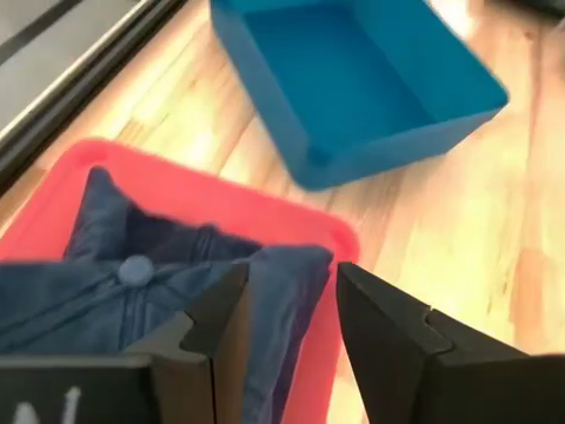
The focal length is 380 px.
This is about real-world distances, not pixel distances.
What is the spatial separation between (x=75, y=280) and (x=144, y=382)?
17.8cm

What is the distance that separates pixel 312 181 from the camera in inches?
12.13

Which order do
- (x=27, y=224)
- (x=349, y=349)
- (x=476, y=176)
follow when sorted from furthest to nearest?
(x=476, y=176) > (x=27, y=224) > (x=349, y=349)

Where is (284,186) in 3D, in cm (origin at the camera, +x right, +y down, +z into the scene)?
(0.1, -2.1, 32.1)

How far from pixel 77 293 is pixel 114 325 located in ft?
0.084

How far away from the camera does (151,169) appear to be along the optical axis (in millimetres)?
239

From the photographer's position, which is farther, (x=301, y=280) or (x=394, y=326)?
(x=301, y=280)

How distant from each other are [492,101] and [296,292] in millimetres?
249

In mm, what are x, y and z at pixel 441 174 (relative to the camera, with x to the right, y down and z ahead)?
(147, -34, 360)

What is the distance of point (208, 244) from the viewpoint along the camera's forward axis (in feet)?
0.868

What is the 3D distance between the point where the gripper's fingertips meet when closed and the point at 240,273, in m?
0.020

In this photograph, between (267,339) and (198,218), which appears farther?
(198,218)

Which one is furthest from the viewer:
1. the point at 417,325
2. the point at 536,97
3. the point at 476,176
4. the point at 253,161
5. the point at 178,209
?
the point at 536,97

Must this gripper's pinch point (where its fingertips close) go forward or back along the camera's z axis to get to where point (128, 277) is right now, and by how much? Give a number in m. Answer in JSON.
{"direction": "forward", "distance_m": 0.078}

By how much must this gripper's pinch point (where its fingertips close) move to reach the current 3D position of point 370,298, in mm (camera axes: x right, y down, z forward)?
(15, -2, -29)

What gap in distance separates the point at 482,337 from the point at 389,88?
1.239ft

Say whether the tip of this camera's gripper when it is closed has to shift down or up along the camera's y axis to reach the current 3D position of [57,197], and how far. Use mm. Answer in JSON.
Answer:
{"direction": "up", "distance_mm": 29}

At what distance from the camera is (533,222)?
35.2 cm

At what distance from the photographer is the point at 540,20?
1.712 feet

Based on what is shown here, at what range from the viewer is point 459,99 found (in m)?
0.360

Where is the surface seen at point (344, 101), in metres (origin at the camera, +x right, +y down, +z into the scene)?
(0.061, -0.109, 0.382)

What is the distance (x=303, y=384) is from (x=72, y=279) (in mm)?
153

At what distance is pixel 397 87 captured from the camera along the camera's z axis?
40.6 centimetres

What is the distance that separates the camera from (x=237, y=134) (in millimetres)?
339

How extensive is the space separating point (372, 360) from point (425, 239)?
0.260 metres

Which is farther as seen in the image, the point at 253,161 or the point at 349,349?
the point at 253,161

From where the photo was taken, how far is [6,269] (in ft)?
0.591
